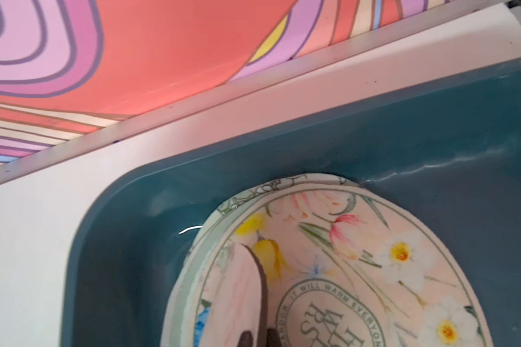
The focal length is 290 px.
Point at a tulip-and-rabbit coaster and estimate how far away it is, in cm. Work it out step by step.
Position in the image: (367, 308)
Endpoints: (167, 310), (482, 310)
Size in the image = 482 - 167 = 315 px
Real size ≈ 18.8 cm
Depth = focal length * real size / size in the image = 290 * 18.8 / 315 = 17.3 cm
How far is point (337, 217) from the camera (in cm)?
18.5
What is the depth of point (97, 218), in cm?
17.1
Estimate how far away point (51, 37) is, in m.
0.223
